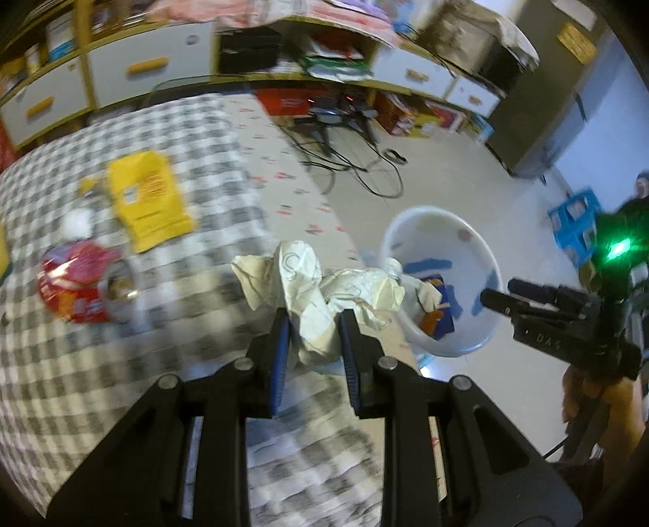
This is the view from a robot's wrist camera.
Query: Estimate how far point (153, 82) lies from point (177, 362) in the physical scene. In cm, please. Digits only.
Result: 71.6
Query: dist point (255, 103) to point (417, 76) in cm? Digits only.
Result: 83.2
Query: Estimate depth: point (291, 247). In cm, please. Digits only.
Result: 12.7
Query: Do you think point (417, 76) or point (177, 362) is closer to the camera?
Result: point (177, 362)
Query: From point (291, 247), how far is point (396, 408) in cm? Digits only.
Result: 9.1
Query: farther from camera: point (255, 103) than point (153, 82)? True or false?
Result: false
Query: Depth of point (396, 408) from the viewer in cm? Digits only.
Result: 5.6
